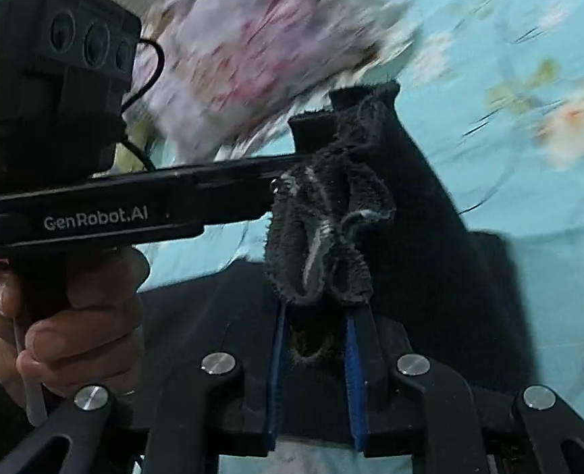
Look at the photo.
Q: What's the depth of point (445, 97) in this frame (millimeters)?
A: ~336 mm
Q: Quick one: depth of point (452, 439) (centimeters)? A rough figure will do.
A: ~6 cm
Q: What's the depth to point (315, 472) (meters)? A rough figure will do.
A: ~0.26 m
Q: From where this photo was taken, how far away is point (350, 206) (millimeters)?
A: ~118 mm
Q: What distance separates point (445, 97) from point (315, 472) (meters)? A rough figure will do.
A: ~0.32 m
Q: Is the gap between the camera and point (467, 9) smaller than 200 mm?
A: No
